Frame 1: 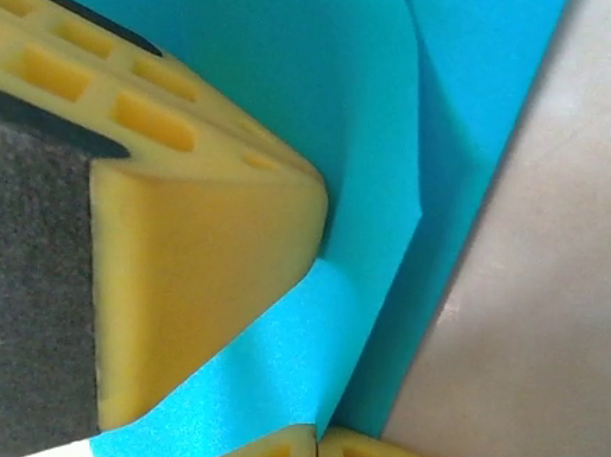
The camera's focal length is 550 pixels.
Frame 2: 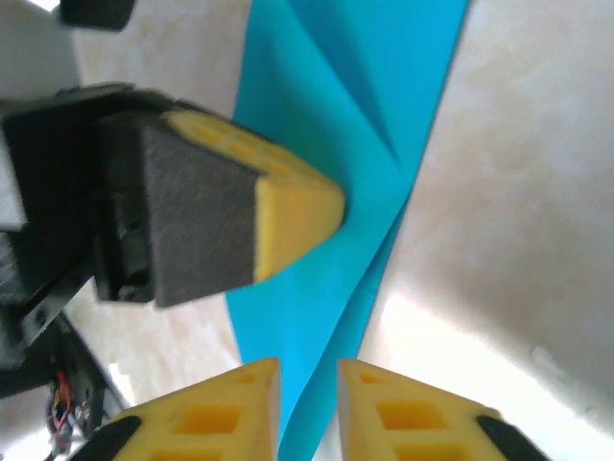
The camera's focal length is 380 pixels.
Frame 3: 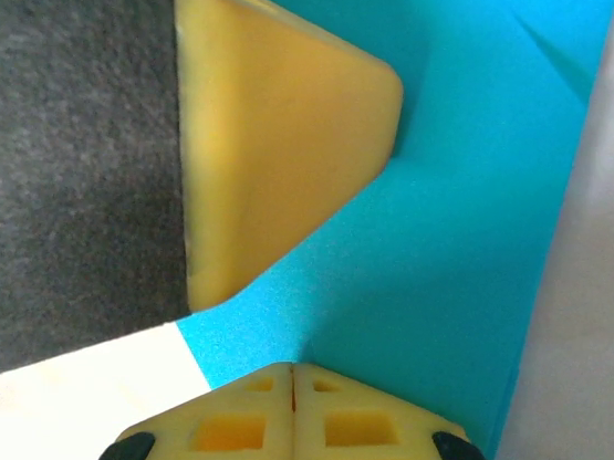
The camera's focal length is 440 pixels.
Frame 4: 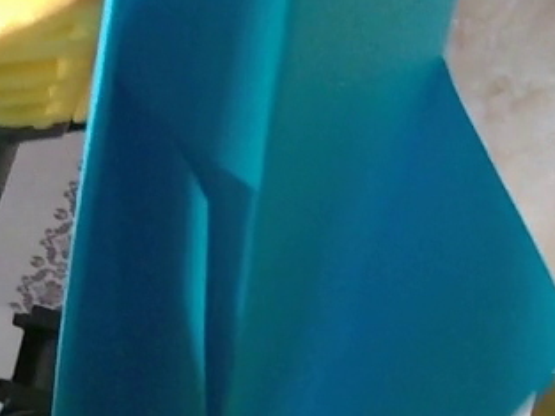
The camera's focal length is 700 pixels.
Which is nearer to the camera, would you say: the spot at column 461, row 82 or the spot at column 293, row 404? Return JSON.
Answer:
{"result": "spot at column 293, row 404"}
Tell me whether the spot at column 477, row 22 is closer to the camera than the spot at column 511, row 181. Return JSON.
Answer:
{"result": false}
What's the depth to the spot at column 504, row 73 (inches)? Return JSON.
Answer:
{"result_in": 15}
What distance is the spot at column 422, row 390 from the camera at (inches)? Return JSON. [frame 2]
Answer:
{"result_in": 3}
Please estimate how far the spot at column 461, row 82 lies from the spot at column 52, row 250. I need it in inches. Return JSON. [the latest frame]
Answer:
{"result_in": 20}
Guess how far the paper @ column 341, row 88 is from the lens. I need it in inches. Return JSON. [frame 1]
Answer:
{"result_in": 3}
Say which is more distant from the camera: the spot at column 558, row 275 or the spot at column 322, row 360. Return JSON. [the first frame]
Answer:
{"result": "spot at column 322, row 360"}
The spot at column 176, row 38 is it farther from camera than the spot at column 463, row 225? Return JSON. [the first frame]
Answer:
{"result": true}
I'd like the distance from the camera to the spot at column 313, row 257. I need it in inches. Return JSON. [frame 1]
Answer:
{"result_in": 3}
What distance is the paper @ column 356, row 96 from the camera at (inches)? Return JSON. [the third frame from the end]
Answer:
{"result_in": 5}
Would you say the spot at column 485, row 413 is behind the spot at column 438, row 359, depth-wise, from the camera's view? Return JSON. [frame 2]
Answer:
{"result": false}
